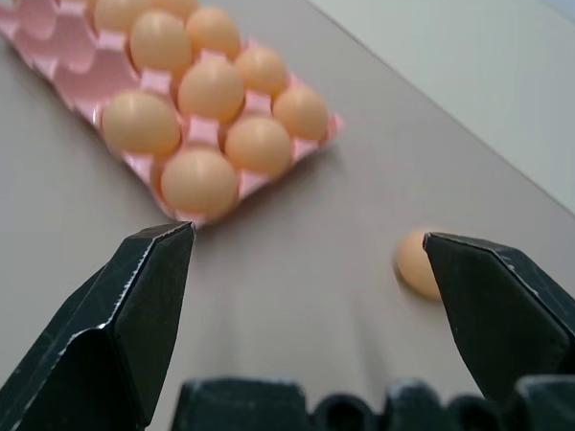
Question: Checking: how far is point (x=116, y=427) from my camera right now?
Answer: 62 millimeters

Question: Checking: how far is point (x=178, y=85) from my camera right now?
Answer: 243 millimeters

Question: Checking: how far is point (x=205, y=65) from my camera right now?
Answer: 236 millimeters

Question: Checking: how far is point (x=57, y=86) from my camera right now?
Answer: 223 millimeters

